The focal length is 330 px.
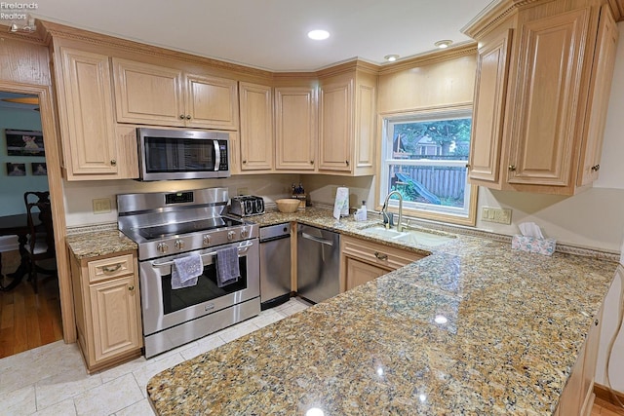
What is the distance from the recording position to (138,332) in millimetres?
2424

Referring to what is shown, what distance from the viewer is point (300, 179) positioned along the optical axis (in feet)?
13.1

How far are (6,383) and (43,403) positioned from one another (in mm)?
429

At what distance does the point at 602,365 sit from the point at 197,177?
10.4 ft

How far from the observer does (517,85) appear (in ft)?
5.74

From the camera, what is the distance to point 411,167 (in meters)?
3.02

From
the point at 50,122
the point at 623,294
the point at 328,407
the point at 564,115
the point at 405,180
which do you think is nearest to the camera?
the point at 328,407

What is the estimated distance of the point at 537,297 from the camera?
142 centimetres

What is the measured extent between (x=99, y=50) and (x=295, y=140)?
5.74 feet

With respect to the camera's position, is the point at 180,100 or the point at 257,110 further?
the point at 257,110

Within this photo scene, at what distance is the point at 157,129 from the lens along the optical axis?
2.55 m

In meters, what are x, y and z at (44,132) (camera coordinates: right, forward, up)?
(-1.94, 2.38, 0.55)

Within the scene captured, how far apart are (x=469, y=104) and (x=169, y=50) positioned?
7.70ft

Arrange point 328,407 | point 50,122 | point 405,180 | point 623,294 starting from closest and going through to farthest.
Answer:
point 328,407 → point 623,294 → point 50,122 → point 405,180

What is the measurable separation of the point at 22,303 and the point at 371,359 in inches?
153

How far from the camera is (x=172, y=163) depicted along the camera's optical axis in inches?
103

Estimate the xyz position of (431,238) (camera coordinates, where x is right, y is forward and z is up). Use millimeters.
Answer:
(965, 2654, -244)

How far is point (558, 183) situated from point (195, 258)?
2.35 m

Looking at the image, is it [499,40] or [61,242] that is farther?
[61,242]

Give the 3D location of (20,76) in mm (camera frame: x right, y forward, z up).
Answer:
(-1992, 2248, 901)

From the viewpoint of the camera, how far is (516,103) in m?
1.76

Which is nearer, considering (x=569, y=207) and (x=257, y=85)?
(x=569, y=207)

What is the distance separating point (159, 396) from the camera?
84 cm
